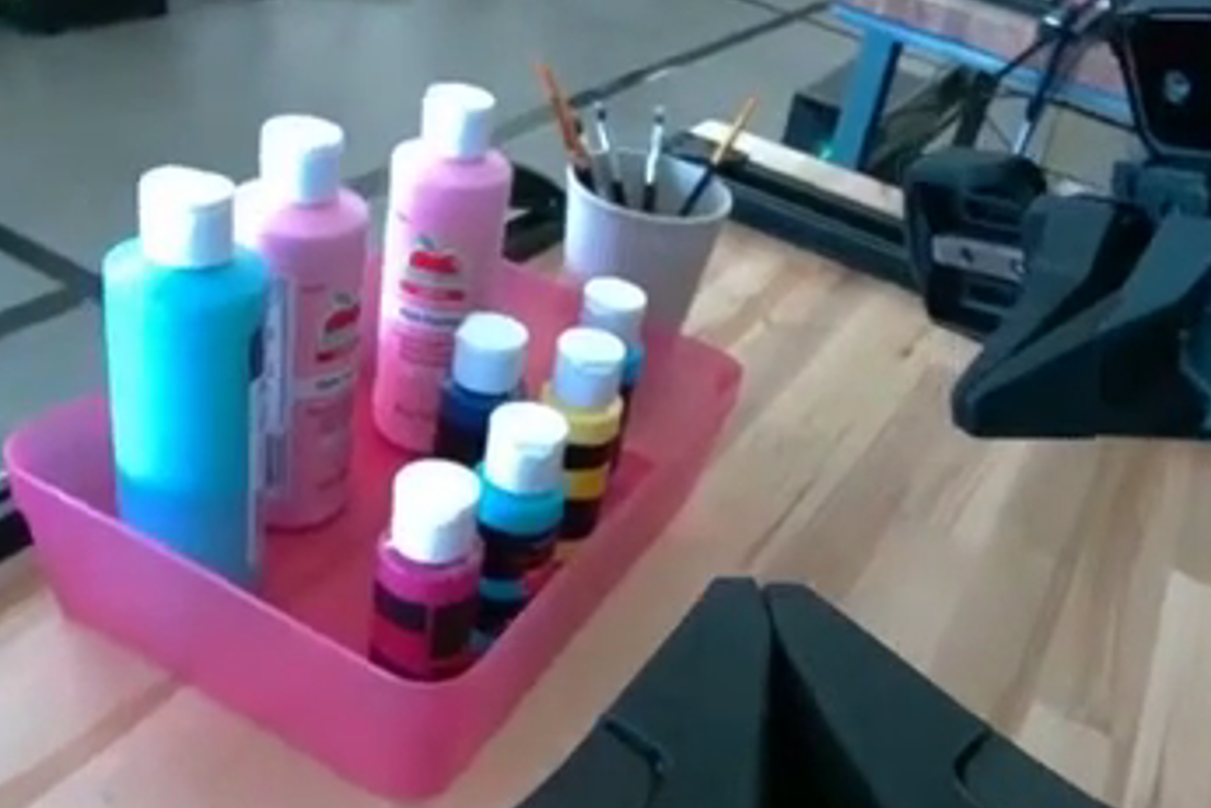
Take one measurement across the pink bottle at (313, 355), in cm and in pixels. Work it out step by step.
Physical size ≈ 16.3 cm
Endpoints: (294, 115), (327, 520)
Apparent size = √((327 - 294)² + (520 - 115)²) = 406 px
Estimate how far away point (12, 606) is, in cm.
40.8
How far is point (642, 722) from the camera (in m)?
0.076
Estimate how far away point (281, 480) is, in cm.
45.2
